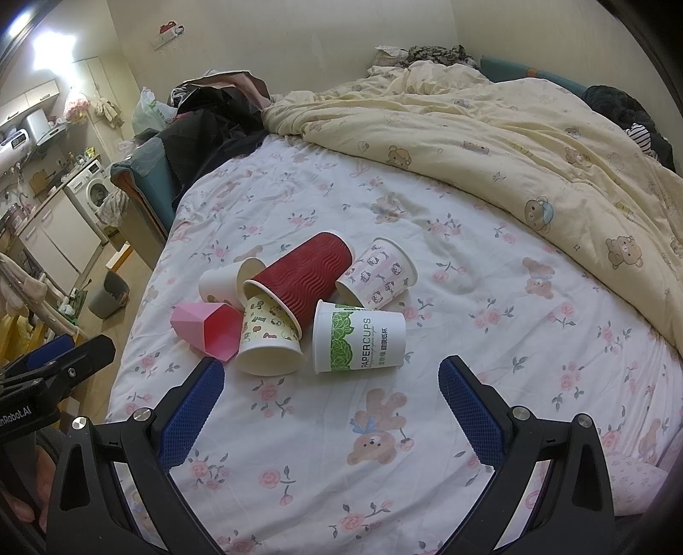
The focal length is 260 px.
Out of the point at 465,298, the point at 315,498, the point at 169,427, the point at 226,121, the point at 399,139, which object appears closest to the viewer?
the point at 169,427

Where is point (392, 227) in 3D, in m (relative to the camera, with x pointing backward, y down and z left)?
(-0.395, -0.088, -0.095)

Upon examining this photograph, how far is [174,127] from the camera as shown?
0.59m

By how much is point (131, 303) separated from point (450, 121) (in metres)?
1.65

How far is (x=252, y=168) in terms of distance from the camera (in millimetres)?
633

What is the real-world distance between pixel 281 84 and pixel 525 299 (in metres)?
1.49

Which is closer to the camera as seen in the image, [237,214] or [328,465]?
[328,465]

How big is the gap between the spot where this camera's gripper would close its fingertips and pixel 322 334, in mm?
95

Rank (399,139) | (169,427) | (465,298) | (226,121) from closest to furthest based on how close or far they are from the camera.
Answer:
(169,427)
(465,298)
(399,139)
(226,121)

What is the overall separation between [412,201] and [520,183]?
18.5 centimetres

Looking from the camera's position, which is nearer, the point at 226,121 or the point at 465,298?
the point at 465,298

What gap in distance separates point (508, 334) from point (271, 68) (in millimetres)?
1610

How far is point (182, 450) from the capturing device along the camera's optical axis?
0.221 feet

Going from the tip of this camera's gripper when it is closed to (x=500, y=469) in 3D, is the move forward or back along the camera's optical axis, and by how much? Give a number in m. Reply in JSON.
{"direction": "back", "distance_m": 0.085}

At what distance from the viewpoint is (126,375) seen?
0.28 m

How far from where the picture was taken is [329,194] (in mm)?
487

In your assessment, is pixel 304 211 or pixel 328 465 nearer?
pixel 328 465

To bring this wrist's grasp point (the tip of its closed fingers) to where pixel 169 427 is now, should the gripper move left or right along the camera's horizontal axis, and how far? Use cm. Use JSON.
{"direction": "left", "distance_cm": 5.3}

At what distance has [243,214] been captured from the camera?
486 mm

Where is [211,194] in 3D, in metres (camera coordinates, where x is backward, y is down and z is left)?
(-0.573, -0.219, 0.292)

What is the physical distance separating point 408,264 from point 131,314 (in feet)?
4.81

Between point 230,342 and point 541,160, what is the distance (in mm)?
607

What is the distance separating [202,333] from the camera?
25.7 centimetres

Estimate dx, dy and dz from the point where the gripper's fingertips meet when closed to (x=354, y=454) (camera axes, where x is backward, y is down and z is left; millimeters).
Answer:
(-70, 115, -20)

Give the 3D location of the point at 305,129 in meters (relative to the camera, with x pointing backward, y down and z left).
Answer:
(-0.674, -0.455, 0.076)

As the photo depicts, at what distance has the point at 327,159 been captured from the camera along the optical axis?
0.58 metres

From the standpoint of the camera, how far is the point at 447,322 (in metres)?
0.27
